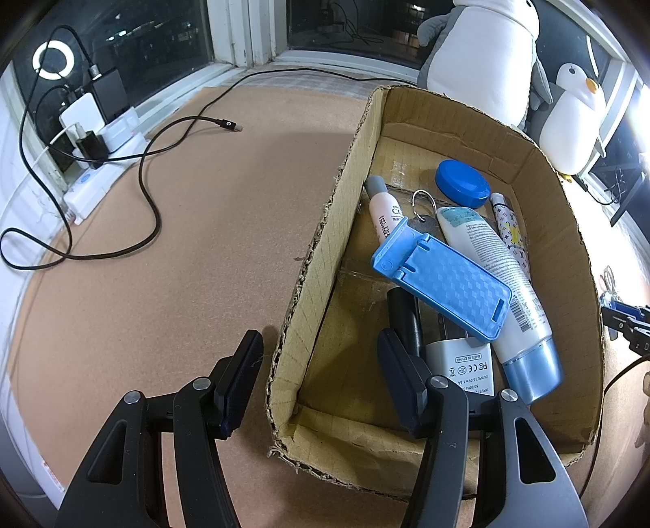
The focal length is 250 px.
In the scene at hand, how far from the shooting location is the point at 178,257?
15.2 centimetres

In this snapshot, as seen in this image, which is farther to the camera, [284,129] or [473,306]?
[284,129]

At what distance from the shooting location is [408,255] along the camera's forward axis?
0.123 meters

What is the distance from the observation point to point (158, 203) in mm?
177

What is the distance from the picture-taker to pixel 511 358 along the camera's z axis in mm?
97

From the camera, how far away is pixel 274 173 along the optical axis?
192mm

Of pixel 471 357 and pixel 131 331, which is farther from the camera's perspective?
pixel 131 331

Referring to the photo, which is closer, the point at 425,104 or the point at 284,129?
the point at 425,104

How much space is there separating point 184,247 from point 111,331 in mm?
83

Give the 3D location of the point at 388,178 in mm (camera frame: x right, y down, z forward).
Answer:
(54, -72, 183)

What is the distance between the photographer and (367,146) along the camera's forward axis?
6.22 inches

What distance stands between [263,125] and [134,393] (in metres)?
0.262

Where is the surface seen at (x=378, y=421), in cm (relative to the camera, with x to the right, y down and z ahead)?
(2.9, 7.6, 10.5)

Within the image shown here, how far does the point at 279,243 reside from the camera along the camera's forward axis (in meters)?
0.160

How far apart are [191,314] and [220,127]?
0.699ft

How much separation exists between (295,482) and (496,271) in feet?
0.524

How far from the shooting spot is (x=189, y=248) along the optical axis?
0.513 feet

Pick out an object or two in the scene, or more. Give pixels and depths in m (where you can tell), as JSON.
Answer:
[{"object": "box", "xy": [325, 260]}, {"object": "phone stand", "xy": [443, 280], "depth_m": 0.113}]
